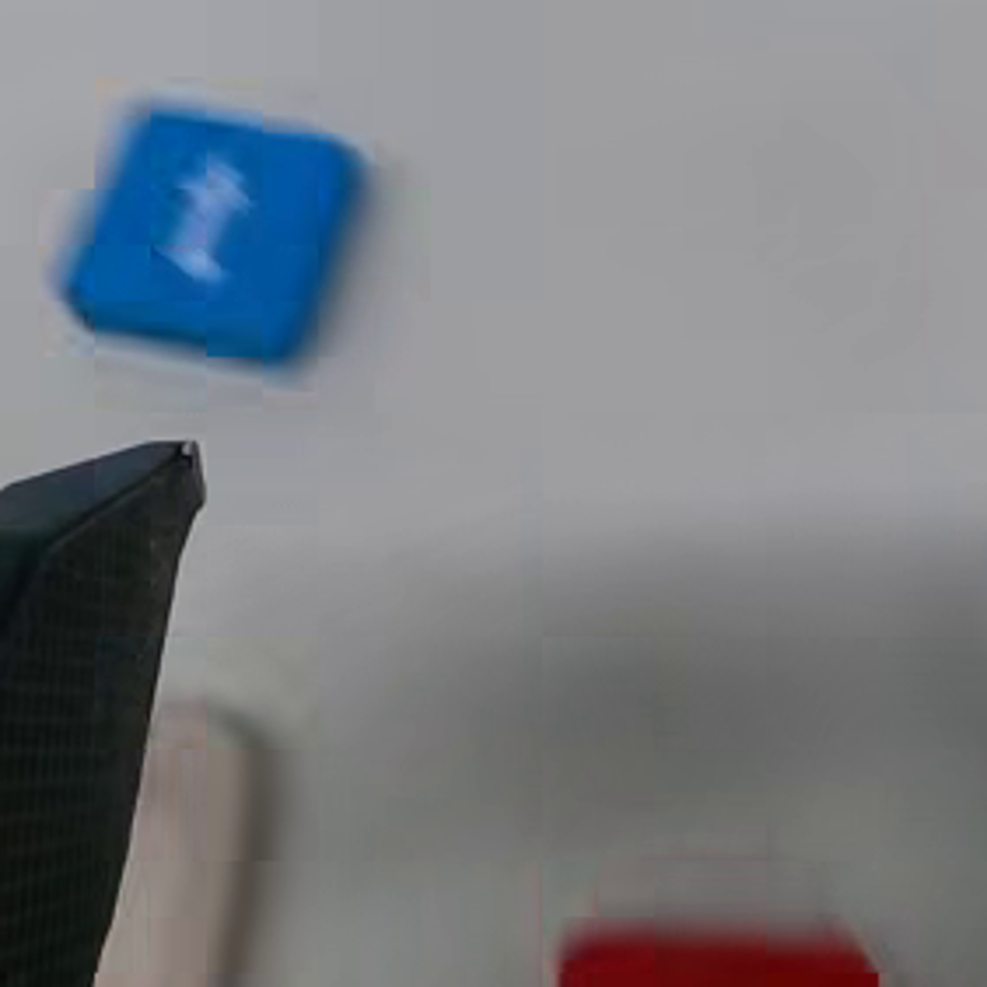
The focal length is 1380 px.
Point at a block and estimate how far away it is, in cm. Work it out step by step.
Location: (218, 218)
Endpoints: (95, 203), (332, 263)
Span in the image = √((332 − 95)² + (263 − 203)²) = 244 px
Actual span ≈ 3.1 cm
Depth = focal length × actual span / span in the image = 1380 × 3.1 / 244 = 17.5 cm
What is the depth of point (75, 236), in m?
0.169
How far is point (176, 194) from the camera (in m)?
0.172
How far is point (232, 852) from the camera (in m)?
0.143
